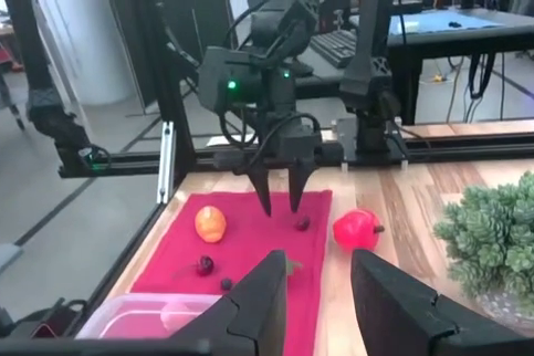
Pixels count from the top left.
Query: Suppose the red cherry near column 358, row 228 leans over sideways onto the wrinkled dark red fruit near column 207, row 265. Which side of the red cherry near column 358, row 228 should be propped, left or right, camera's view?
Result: Left
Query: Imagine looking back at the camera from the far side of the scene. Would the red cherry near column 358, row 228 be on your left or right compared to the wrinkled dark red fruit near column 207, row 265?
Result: Left
